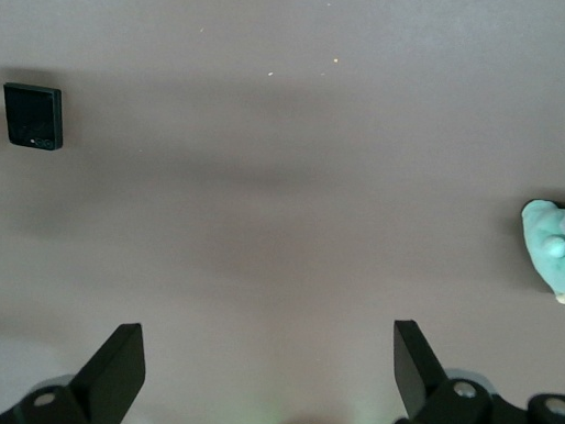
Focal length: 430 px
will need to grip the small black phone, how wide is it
Approx. 2.9 in.
